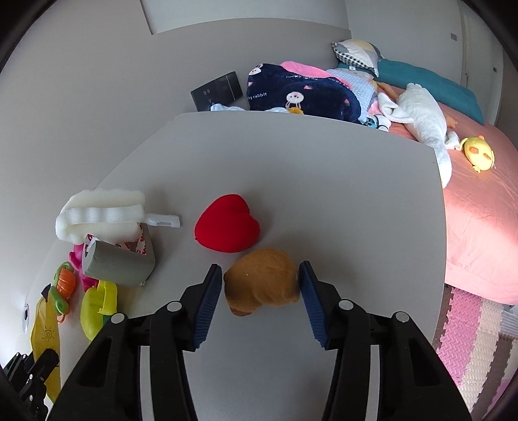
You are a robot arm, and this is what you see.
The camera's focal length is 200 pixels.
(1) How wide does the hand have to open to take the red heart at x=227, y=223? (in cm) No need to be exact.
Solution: 4 cm
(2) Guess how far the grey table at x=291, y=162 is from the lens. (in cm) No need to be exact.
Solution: 20 cm
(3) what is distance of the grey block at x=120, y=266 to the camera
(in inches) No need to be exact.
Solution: 4 in
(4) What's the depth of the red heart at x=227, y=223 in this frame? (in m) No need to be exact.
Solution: 0.14 m
